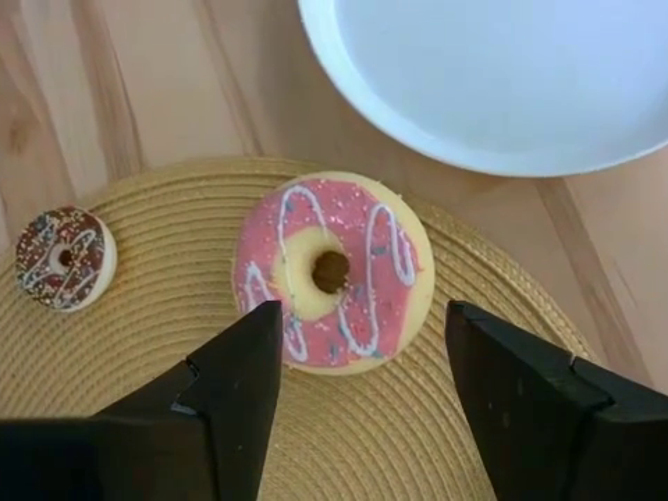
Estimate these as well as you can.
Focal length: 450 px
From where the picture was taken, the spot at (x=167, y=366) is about 21.3 centimeters away.
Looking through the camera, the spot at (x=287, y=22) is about 21.9 centimeters away.
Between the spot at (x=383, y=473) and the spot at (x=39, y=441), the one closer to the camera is the spot at (x=39, y=441).
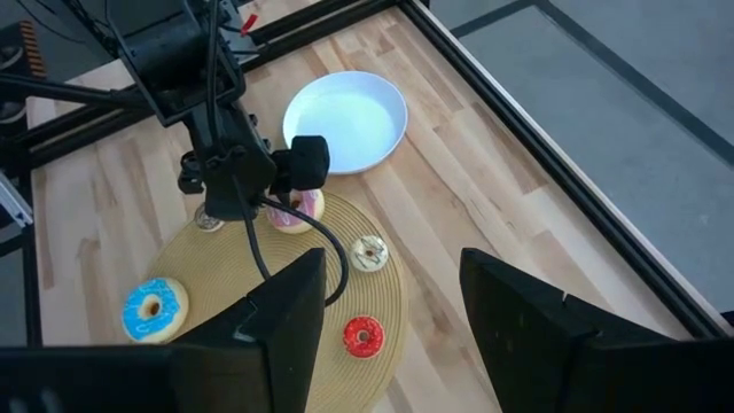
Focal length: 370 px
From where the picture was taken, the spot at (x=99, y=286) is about 52.7 centimeters away.
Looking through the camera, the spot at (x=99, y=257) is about 54.8 centimeters away.
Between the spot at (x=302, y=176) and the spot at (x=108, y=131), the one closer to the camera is the spot at (x=302, y=176).
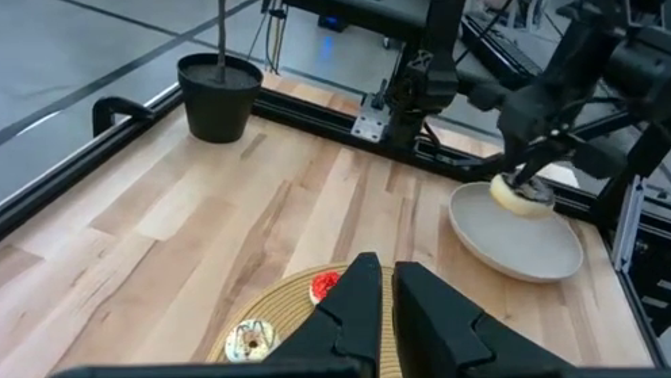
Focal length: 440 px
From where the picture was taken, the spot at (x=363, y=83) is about 312.6 centimeters away.
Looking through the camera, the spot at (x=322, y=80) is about 301.7 centimeters away.
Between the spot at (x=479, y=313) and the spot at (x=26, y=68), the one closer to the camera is the spot at (x=479, y=313).
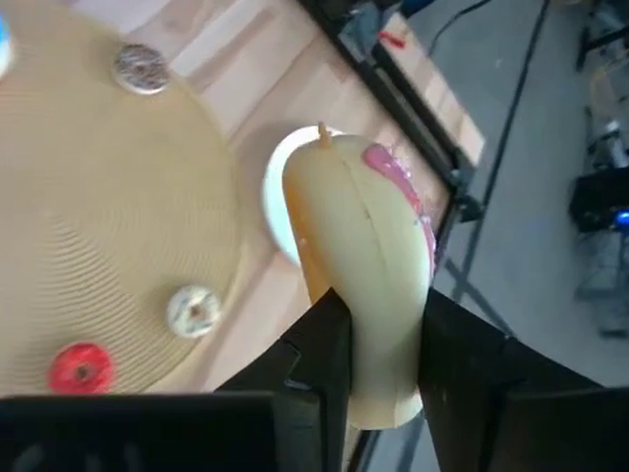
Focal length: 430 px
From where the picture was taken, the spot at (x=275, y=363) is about 6.6 centimeters away.
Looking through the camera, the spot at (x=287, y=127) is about 54.4 centimeters away.
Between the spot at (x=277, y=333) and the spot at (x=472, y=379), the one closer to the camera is the spot at (x=472, y=379).
